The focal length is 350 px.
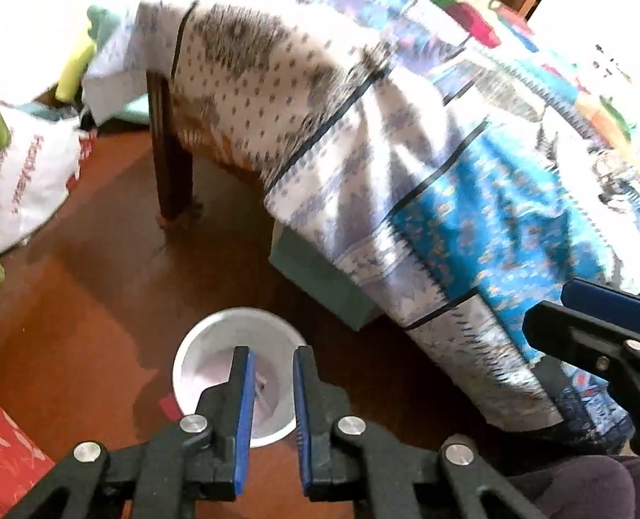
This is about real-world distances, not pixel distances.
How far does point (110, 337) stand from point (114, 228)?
0.235 meters

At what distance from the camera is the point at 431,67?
392mm

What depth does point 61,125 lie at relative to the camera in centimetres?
53.5

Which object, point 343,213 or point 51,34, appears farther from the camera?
point 51,34

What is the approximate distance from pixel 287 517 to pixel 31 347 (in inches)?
22.59

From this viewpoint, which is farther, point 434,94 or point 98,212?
point 98,212

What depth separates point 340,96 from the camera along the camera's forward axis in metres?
0.281

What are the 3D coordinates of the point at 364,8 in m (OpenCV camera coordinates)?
(0.069, -0.329, 0.368)

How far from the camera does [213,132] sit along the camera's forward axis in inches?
14.50

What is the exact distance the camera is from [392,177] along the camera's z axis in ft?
1.078

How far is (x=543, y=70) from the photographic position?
0.576 m

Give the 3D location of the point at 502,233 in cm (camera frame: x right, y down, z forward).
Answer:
(18.9, -2.7, 32.5)

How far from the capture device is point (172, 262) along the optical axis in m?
0.646

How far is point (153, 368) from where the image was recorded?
54.4cm

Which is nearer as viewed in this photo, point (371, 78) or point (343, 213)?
point (371, 78)

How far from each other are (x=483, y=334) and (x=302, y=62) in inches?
12.81

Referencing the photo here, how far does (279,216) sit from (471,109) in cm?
26.6

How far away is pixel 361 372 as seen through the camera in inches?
25.93

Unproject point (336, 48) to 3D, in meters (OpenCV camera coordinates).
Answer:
(0.019, -0.185, 0.267)

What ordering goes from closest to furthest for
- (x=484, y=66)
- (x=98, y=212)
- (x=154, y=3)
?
(x=154, y=3), (x=484, y=66), (x=98, y=212)

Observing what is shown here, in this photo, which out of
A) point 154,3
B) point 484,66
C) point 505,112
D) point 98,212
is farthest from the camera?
point 98,212

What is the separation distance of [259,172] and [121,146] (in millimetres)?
594

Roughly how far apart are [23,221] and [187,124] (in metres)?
0.470
